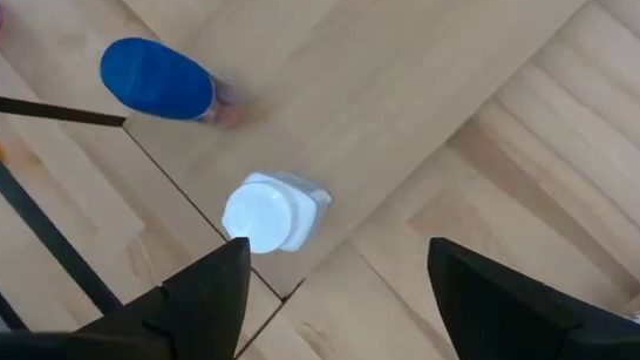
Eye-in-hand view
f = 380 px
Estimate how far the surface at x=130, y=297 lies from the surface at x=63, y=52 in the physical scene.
0.259 meters.
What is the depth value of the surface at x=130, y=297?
0.375 meters.
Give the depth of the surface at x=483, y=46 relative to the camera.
0.258 meters.
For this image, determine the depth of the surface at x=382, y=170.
0.274 meters.
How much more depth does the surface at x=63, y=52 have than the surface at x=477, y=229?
0.075 meters.
